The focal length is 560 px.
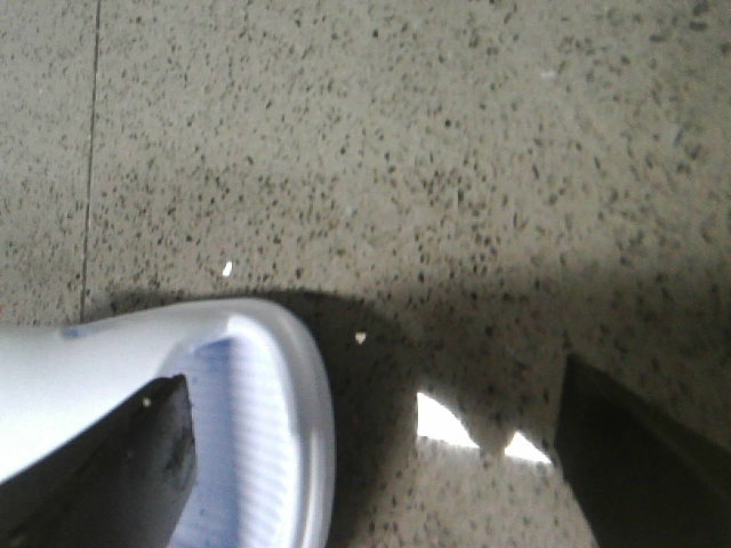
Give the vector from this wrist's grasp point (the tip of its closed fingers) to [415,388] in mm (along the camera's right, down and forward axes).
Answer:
(12, 5, 46)

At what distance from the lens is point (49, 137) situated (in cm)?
25.2

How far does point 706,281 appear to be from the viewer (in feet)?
0.422

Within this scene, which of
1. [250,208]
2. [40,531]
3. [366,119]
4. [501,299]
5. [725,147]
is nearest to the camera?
[40,531]

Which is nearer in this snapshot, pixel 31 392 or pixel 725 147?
pixel 725 147

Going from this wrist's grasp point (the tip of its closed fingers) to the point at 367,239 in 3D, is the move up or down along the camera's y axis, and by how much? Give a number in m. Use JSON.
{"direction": "up", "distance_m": 0.039}

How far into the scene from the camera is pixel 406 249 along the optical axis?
165 millimetres

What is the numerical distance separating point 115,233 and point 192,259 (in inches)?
1.72

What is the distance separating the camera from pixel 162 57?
0.720 feet

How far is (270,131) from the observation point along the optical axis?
192 mm

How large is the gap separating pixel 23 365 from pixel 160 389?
92mm

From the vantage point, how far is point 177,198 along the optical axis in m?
0.212

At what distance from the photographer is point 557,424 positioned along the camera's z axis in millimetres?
117

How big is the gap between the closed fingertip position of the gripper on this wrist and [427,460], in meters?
0.052

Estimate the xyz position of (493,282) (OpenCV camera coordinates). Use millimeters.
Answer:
(36, 6, 152)

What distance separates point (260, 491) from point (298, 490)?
0.016 meters

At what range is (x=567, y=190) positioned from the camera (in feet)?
0.474

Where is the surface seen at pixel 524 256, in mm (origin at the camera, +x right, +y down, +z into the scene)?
(43, -1, 149)

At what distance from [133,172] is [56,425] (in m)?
0.103

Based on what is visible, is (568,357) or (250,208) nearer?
(568,357)

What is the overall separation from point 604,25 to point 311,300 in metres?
0.112

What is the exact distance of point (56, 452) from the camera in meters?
0.085

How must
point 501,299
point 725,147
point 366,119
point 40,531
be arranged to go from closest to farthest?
point 40,531
point 725,147
point 501,299
point 366,119

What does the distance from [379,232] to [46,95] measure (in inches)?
7.17

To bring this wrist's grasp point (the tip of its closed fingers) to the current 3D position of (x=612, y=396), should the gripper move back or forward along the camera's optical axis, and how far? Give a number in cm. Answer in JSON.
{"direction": "back", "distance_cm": 2.0}

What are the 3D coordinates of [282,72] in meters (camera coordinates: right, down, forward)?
(-0.027, -0.064, 0.191)

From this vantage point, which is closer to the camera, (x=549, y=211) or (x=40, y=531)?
(x=40, y=531)
